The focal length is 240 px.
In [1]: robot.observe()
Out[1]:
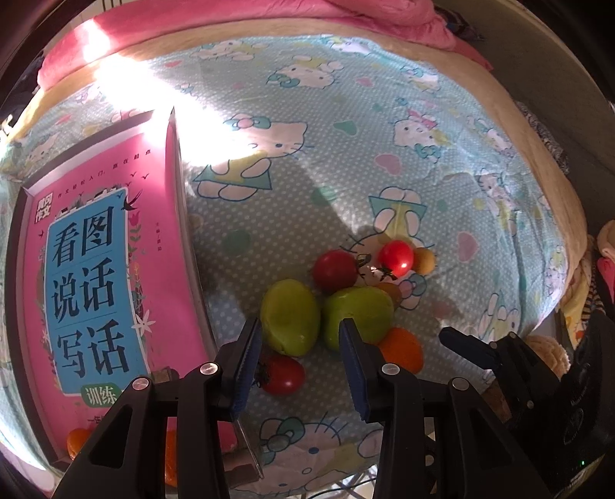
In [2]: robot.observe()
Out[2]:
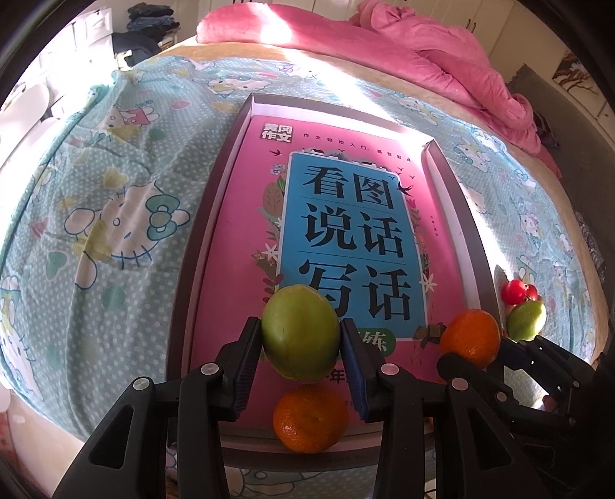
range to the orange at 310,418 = 9.3 cm
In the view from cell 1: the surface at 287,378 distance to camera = 13.5 cm
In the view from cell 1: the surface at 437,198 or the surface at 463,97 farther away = the surface at 463,97
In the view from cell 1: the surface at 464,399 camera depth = 5.5 cm
